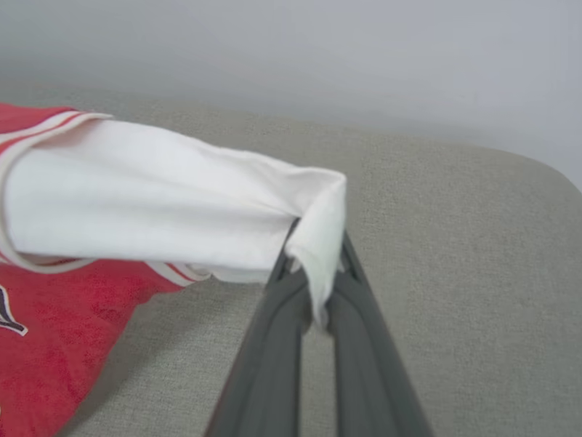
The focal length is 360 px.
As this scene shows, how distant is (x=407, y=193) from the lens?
0.371m

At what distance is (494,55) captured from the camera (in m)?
0.458

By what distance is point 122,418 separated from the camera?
0.251m

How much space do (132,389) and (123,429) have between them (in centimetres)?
2.5

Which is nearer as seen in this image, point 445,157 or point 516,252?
point 516,252

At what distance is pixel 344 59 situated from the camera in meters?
0.501

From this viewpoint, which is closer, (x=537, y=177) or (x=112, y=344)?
(x=112, y=344)

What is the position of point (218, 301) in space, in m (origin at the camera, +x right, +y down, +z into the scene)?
(-0.059, 0.067, 0.294)

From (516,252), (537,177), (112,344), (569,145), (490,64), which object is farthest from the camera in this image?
(569,145)

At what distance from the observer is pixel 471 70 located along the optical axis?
0.480 metres

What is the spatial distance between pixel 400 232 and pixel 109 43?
1.702 ft

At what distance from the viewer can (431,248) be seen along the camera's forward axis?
0.334 m

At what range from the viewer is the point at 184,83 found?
1.914ft

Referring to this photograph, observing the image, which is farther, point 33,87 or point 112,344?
point 33,87

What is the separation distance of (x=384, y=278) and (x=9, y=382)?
0.958 ft

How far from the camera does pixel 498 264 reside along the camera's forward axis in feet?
1.084

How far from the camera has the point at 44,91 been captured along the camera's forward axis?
0.439 meters

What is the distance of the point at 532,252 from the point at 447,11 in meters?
0.310

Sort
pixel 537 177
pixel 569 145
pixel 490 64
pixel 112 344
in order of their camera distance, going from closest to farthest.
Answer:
pixel 112 344
pixel 537 177
pixel 490 64
pixel 569 145

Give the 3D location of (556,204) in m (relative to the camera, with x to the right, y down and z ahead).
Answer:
(0.308, -0.016, 0.388)

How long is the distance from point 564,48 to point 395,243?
378mm

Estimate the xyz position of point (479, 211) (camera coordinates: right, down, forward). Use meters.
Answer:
(0.200, -0.008, 0.365)

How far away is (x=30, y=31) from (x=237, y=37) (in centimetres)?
33.4
